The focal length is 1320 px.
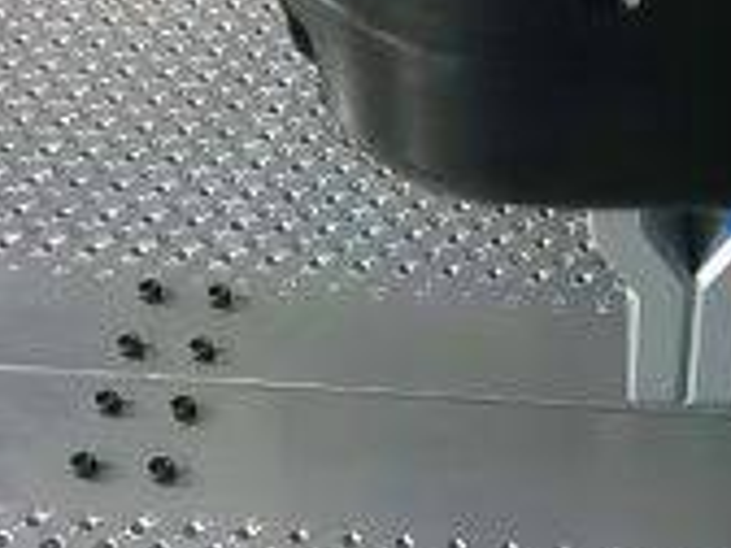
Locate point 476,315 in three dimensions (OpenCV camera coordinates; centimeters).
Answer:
(4.8, 1.8, 57.3)

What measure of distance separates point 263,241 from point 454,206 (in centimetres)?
8.8

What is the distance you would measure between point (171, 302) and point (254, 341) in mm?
44

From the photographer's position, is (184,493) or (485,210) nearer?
(184,493)

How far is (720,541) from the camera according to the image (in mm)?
485

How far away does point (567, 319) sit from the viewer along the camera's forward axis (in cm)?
56.6

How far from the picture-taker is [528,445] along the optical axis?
1.721ft

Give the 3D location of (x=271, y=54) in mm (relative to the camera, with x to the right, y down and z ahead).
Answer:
(-47, -113, 704)

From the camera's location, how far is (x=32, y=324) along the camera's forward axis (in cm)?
59.6

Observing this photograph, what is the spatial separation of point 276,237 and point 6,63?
19.3 cm

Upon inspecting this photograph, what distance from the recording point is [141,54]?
71.3cm

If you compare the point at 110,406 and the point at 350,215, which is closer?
the point at 110,406

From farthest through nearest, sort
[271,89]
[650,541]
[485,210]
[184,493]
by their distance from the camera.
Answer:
[271,89] → [485,210] → [184,493] → [650,541]

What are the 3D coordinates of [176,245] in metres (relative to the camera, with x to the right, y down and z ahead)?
(-0.084, -0.012, 0.619)

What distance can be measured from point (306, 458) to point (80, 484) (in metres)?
0.086

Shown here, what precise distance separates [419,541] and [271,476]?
0.219ft

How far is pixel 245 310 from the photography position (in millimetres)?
588

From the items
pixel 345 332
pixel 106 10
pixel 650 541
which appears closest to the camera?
pixel 650 541

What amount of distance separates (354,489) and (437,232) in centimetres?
14.0

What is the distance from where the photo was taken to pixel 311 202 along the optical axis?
0.629 meters

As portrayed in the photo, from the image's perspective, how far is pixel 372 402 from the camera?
0.548 metres

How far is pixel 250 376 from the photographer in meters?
0.564

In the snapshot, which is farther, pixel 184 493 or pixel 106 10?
pixel 106 10
